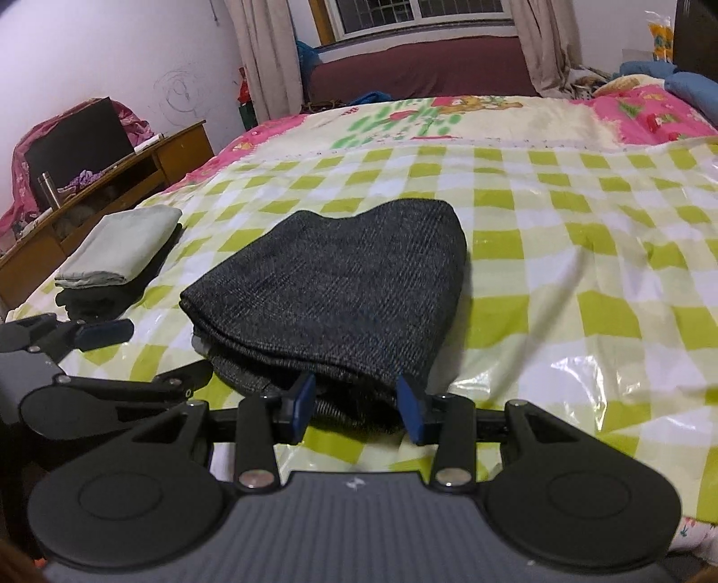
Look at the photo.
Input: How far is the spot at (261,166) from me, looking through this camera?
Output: Maybe 72.1cm.
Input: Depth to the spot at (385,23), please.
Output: 203.4cm.
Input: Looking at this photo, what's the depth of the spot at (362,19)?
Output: It's roughly 207.3cm from the lens.
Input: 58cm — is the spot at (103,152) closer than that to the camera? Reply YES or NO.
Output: NO.
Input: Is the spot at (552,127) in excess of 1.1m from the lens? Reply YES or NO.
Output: NO.
